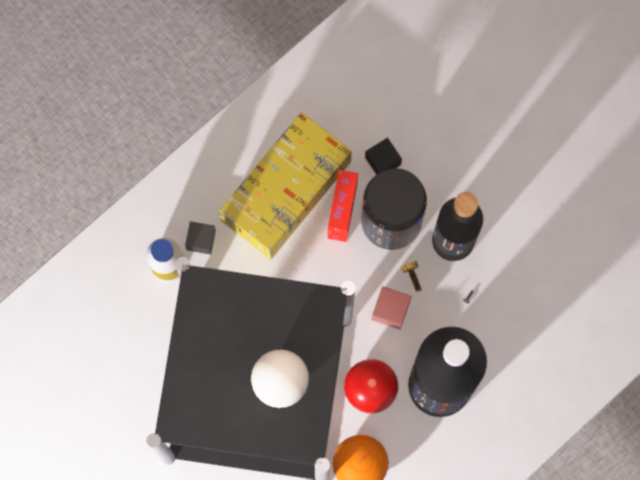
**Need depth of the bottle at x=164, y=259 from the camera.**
Around 2.48 meters

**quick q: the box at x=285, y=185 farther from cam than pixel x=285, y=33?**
No

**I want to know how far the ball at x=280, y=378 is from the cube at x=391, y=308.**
Around 0.34 meters

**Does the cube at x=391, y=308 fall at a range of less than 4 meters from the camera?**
Yes

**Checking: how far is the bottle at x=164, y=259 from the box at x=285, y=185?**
Around 0.20 meters

